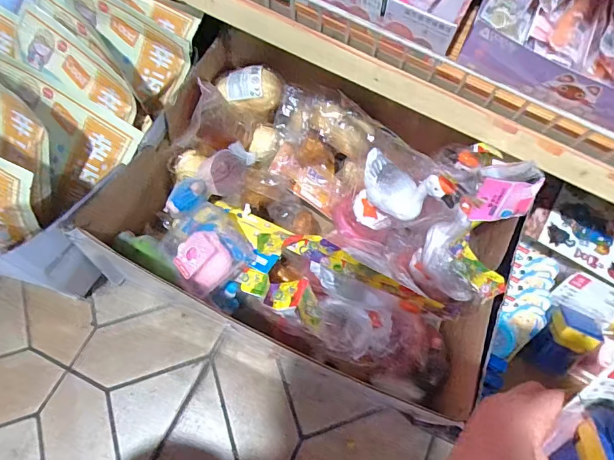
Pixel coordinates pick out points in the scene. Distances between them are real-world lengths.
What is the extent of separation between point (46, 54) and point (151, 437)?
449mm

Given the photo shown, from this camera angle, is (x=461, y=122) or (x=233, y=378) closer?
(x=461, y=122)

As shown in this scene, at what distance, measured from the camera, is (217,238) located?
1.589ft

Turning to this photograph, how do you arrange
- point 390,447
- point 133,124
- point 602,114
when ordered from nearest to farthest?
point 602,114 < point 133,124 < point 390,447

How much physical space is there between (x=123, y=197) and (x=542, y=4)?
1.498ft

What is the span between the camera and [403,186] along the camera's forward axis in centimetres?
49.4

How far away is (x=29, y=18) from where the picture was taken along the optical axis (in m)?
0.46

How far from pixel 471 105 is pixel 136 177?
363 millimetres

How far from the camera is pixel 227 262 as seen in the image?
1.565ft

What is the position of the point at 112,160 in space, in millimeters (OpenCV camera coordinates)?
(-211, -75, 464)

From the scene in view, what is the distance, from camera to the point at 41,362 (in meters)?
0.52

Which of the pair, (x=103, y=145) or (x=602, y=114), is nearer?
(x=602, y=114)

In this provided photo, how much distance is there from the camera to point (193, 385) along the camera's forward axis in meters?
0.54

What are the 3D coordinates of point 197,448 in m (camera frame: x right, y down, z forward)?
(-0.131, 0.261, 0.512)

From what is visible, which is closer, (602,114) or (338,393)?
(602,114)

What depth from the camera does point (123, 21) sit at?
48.2 cm

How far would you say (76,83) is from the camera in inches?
18.09

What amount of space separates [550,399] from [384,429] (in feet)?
1.00

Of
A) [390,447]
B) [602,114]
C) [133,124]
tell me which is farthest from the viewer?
[390,447]

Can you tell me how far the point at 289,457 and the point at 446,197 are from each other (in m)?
0.36

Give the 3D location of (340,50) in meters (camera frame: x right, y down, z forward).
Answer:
(0.034, -0.182, 0.434)

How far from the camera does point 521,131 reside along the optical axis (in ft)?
1.34

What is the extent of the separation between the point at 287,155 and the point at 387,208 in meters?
0.15
